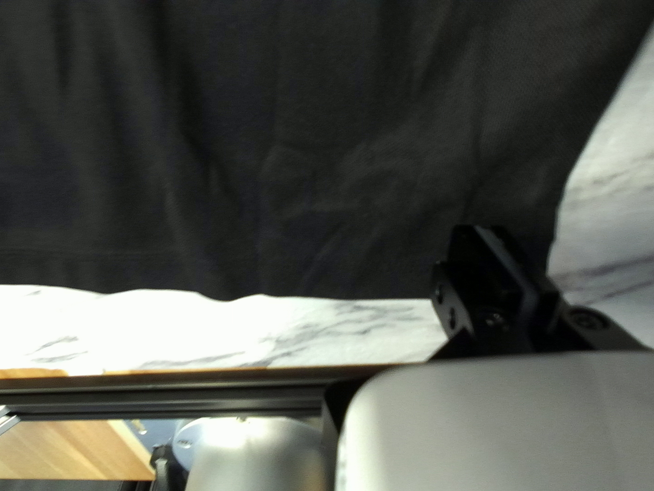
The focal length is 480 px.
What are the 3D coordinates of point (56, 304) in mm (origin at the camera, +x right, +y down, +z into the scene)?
(-138, 30, 232)

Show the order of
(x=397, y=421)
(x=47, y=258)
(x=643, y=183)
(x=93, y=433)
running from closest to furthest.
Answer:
(x=397, y=421) → (x=643, y=183) → (x=47, y=258) → (x=93, y=433)

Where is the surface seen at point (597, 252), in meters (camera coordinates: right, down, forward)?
(0.104, 0.003, 0.197)

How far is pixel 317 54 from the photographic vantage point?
0.470 ft

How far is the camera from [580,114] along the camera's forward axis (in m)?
0.155

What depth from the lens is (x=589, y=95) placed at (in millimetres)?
151

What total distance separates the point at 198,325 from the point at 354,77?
14.9cm

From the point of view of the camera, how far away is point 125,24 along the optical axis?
13.6cm

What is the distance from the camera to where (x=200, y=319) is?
23.6cm

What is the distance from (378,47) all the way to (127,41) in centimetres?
7.5

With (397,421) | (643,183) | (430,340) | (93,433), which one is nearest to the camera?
(397,421)

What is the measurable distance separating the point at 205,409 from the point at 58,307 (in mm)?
105

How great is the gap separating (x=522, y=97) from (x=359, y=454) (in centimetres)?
12.4

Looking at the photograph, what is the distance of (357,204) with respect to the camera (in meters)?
0.180

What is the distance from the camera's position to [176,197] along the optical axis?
0.177 m

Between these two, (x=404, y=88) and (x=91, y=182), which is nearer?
(x=404, y=88)

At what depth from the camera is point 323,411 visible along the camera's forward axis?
0.104 m

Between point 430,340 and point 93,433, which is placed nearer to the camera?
point 430,340

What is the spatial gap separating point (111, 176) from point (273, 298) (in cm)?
9.1

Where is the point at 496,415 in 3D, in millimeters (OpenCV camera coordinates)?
(25, 25, 72)

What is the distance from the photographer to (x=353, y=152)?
16.5 cm

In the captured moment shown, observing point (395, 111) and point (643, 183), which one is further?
point (643, 183)

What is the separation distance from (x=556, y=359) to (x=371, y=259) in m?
0.118
